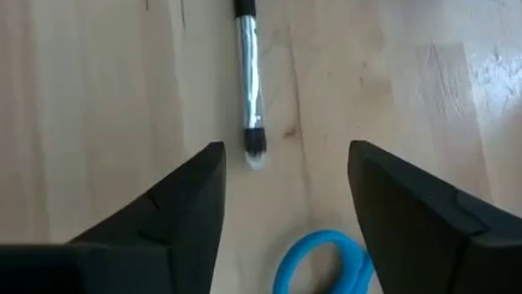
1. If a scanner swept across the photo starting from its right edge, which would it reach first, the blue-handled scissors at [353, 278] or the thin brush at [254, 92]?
The blue-handled scissors.
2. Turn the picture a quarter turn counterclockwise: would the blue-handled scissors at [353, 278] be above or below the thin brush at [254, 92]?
Above.
